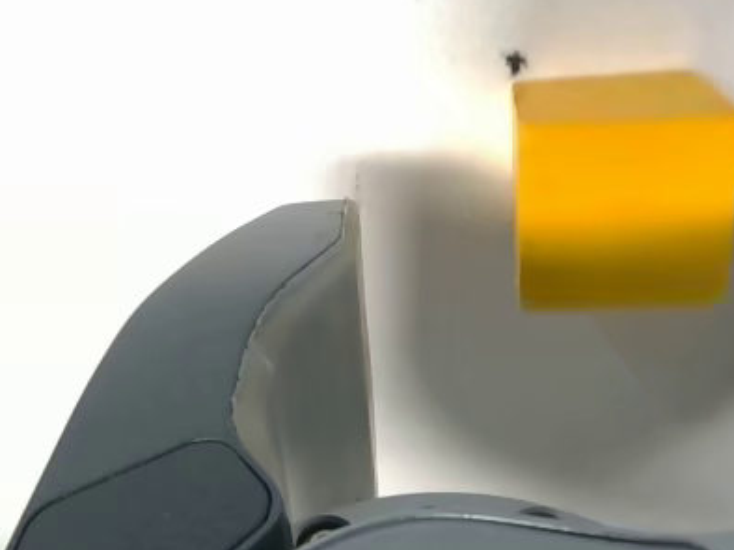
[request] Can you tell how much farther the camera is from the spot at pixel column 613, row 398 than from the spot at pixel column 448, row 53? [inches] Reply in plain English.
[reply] Along the optical axis, the spot at pixel column 613, row 398 lies beyond the spot at pixel column 448, row 53 by 1.5 in.
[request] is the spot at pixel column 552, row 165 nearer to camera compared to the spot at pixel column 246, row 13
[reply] Yep
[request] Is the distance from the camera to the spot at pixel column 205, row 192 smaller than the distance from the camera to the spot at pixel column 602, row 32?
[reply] Nope
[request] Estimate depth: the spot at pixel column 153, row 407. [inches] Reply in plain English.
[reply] The distance between the lens and the spot at pixel column 153, row 407 is 3.2 in.
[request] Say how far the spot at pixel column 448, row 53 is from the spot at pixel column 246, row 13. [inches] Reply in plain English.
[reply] The vector from the spot at pixel column 448, row 53 to the spot at pixel column 246, row 13 has a length of 1.9 in.
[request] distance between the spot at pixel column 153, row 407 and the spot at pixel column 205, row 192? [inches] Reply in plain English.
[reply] The distance separating the spot at pixel column 153, row 407 and the spot at pixel column 205, row 192 is roughly 4.8 in.
